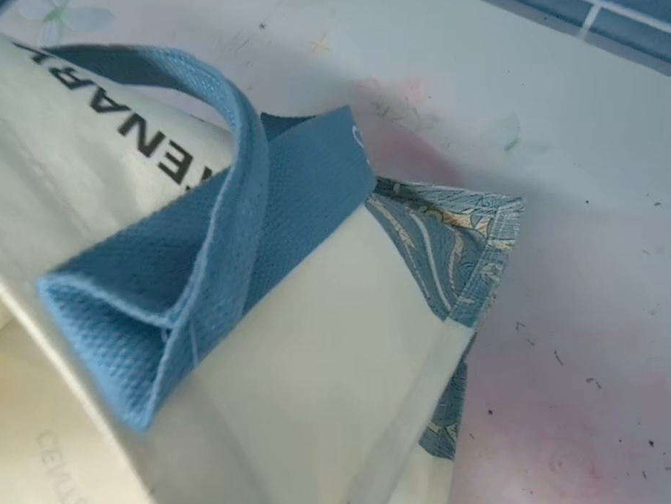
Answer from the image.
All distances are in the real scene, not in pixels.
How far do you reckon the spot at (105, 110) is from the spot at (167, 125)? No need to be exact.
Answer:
2 cm
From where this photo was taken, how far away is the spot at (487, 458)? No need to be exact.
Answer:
34 cm
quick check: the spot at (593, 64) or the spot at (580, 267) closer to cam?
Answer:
The spot at (580, 267)
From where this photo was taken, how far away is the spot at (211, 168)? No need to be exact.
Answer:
15 cm
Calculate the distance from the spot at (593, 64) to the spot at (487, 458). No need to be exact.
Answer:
33 cm
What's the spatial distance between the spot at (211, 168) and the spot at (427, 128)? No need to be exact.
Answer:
33 cm
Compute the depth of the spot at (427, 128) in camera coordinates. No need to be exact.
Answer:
46 cm
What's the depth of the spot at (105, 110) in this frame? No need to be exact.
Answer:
14 cm
